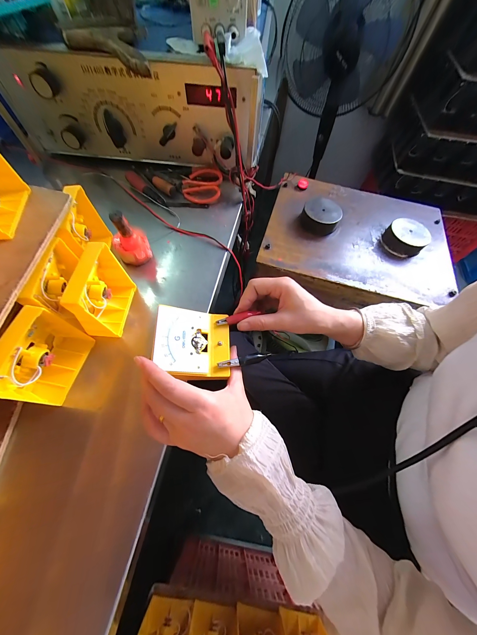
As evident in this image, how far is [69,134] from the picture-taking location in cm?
39.2

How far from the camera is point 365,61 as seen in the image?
2.701 feet

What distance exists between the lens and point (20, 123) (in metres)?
0.39

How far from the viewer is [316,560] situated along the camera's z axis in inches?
7.92

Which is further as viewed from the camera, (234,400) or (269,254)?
(269,254)

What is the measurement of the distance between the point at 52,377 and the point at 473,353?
17.56 inches

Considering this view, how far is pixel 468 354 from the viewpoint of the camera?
0.22 metres

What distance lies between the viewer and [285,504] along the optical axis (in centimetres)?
21.4

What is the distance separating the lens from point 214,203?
16.39 inches

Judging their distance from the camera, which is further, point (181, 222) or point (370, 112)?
point (370, 112)

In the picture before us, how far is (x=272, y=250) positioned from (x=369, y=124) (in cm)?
115.5

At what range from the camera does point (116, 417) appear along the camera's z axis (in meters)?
0.41

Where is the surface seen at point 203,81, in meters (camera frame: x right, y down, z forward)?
(-0.053, -0.358, 0.337)

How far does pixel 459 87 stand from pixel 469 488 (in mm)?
1213

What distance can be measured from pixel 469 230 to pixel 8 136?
5.772ft

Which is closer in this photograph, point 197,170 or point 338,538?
point 338,538

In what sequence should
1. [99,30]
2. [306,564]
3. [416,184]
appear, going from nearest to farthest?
[306,564] → [99,30] → [416,184]

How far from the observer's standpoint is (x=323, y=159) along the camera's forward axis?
1252 millimetres

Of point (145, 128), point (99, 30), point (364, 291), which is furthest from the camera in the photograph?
point (364, 291)

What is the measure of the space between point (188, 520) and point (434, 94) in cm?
179.5

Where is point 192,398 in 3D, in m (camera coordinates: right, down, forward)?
(-0.043, 0.076, 0.210)

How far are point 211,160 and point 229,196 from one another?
0.225 feet

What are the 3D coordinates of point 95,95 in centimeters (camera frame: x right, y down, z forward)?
(-22.9, -35.8, 35.8)
